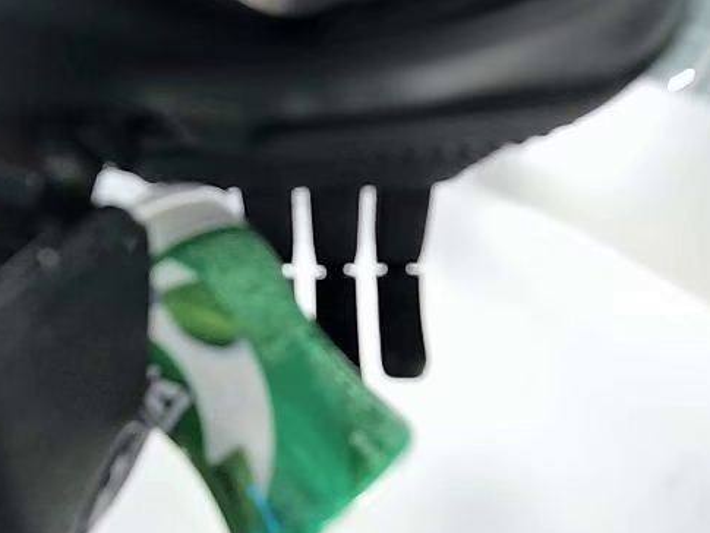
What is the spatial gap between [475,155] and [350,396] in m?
0.054

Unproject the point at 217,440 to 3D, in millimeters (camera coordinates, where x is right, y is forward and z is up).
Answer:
(-27, 86, -34)

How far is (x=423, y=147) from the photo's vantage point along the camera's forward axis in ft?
0.221

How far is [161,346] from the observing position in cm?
8.7

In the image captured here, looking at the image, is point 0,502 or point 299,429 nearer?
point 0,502

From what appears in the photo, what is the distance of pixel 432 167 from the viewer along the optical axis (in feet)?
0.250

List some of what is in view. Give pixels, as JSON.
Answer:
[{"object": "green can", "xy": [290, 418]}]

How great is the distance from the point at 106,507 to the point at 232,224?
6.0 centimetres

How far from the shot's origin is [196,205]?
9.5 centimetres

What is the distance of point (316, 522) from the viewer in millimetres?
83

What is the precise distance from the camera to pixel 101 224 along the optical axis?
0.059 m

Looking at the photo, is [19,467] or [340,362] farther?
[340,362]

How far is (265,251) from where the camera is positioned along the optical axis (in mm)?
100

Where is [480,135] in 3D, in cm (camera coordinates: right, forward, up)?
(1.9, 6.7, 1.9)

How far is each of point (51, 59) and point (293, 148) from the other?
31 millimetres

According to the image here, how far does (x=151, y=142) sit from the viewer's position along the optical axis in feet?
0.204

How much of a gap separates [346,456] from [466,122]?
66 mm

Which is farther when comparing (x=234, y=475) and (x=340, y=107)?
(x=234, y=475)
